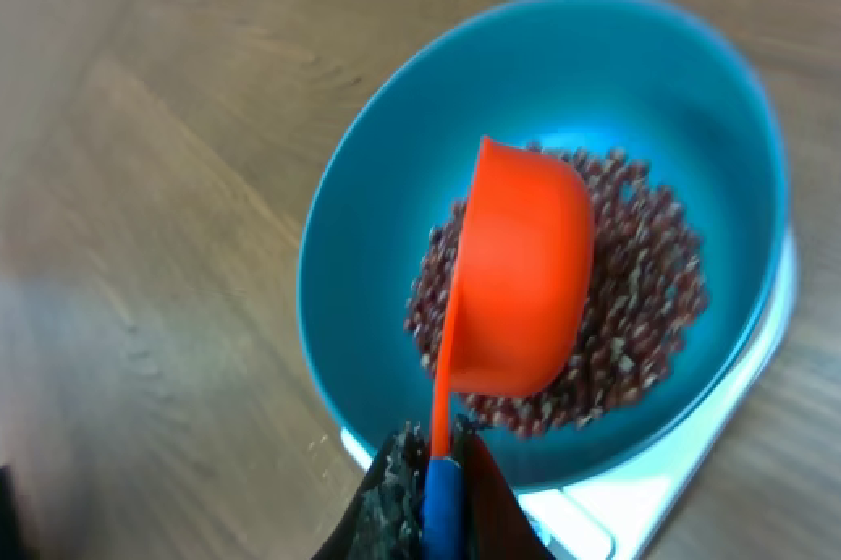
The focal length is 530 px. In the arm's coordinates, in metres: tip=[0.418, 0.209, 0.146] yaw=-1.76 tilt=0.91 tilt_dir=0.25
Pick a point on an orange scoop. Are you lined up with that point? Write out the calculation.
Orange scoop: pixel (521, 277)
Going straight down, the gripper lands at: (560, 463)
Gap right in the image ≈ 0.009 m (measured in the arm's xy plane; from this camera angle, the point appears left of the landing spot)
Gap up in the image ≈ 0.038 m
Image right, in the arm's axes = (cos(yaw), sin(yaw)) = (cos(-1.76), sin(-1.76)) = (-0.188, -0.982)
Image up, in the arm's axes = (-sin(yaw), cos(yaw)) = (0.982, -0.188)
Move = gap right × image right + gap up × image up = 0.009 × (-0.188, -0.982) + 0.038 × (0.982, -0.188) = (0.036, -0.016) m
Target = tip + move = (0.418, 0.209) + (0.036, -0.016) = (0.454, 0.193) m
Distance to move = √(0.036² + (-0.016)²) = 0.039 m
Lined up (within 0.02 m)? 0.039 ≥ 0.02, so no
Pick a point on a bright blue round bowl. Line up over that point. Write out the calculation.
Bright blue round bowl: pixel (581, 67)
Going straight down, the gripper lands at: (560, 463)
Gap right in the image ≈ 0.015 m
Gap up in the image ≈ 0.142 m
Image right, in the arm's axes = (cos(yaw), sin(yaw)) = (cos(-1.76), sin(-1.76)) = (-0.188, -0.982)
Image up, in the arm's axes = (-sin(yaw), cos(yaw)) = (0.982, -0.188)
Move = gap right × image right + gap up × image up = 0.015 × (-0.188, -0.982) + 0.142 × (0.982, -0.188) = (0.137, -0.041) m
Target = tip + move = (0.418, 0.209) + (0.137, -0.041) = (0.555, 0.168) m
Distance to move = √(0.137² + (-0.041)²) = 0.143 m
Lined up before the move (within 0.02 m)? 0.143 ≥ 0.02, so no
